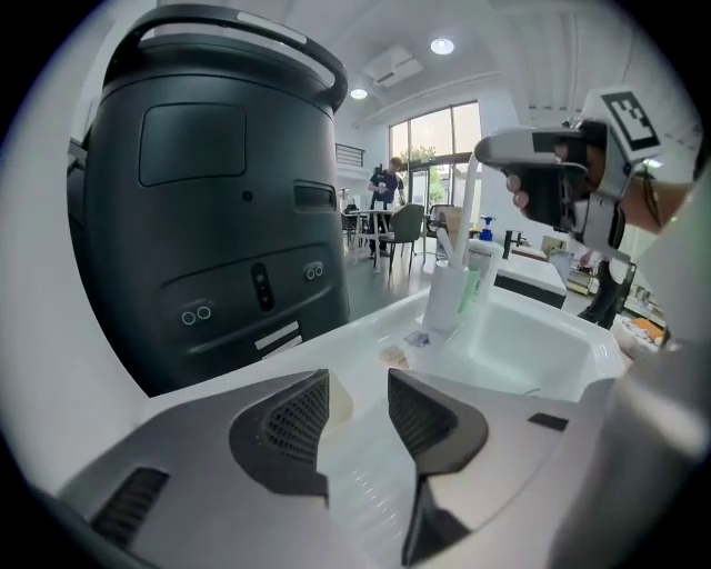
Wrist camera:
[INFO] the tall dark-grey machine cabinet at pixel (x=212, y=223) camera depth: 7.4 inches
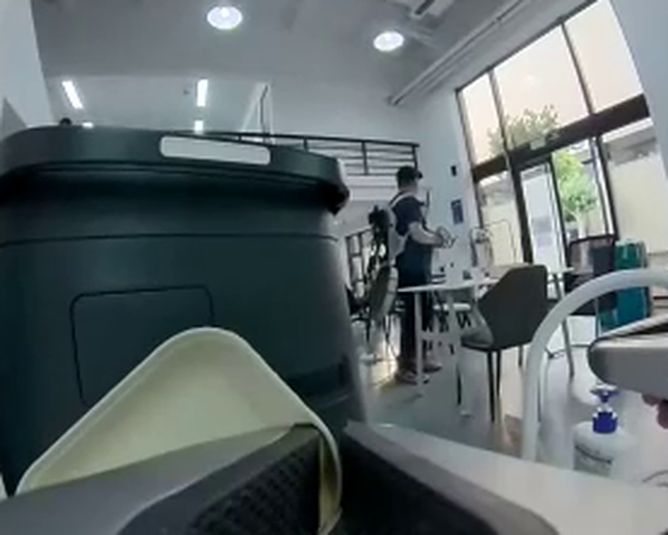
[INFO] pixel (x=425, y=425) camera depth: 79.9 inches
